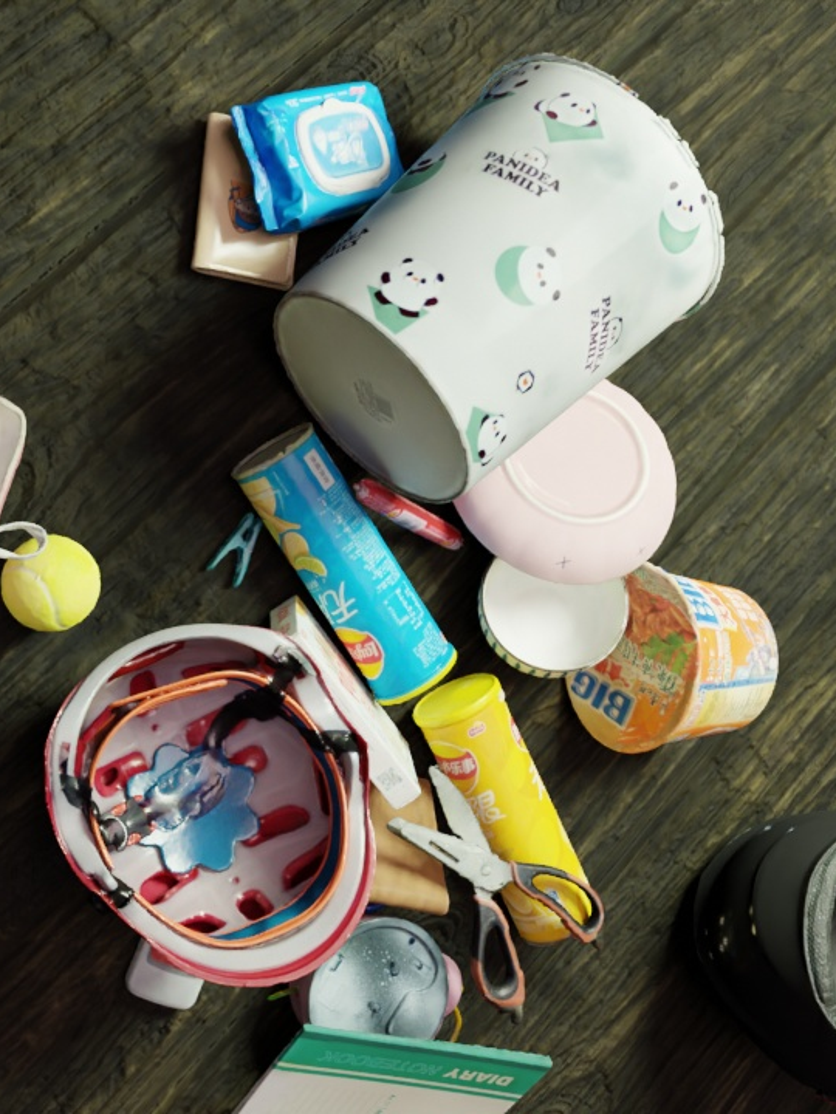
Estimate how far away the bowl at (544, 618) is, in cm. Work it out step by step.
Edges: (478, 613), (629, 613)
True size parallel to the image plane ≈ 11.9 cm
Apparent size = 629 - 478 = 151 px
Focal length ≈ 1420 px
Depth = focal length × true size / apparent size = 1420 × 11.9 / 151 = 111.9 cm
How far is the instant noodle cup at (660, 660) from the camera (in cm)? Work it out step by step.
Edges: (566, 679), (776, 679)
True size parallel to the image plane ≈ 17.1 cm
Apparent size = 776 - 566 = 210 px
Depth = focal length × true size / apparent size = 1420 × 17.1 / 210 = 115.6 cm
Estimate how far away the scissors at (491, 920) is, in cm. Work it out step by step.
Edges: (429, 780), (604, 914)
True size parallel to the image plane ≈ 16.5 cm
Apparent size = √((604 - 429)² + (914 - 780)²) = 220 px
Depth = focal length × true size / apparent size = 1420 × 16.5 / 220 = 106.5 cm
